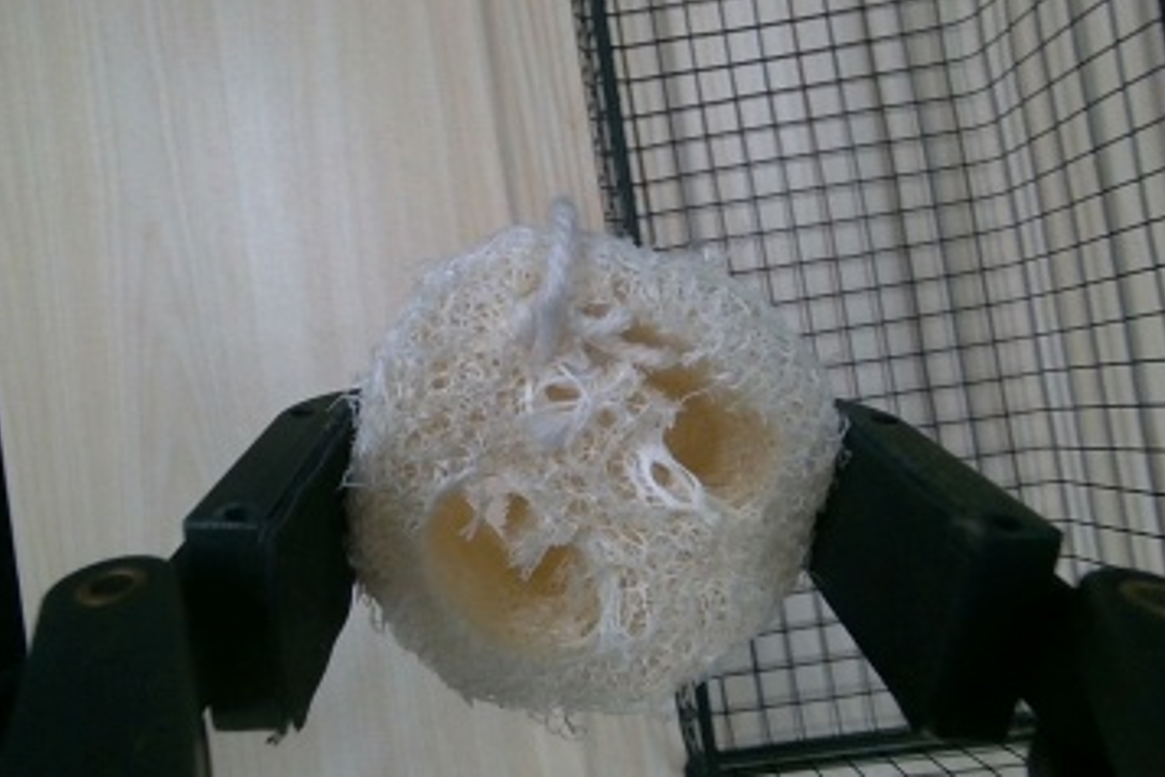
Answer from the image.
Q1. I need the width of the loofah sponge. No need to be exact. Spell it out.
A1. five centimetres

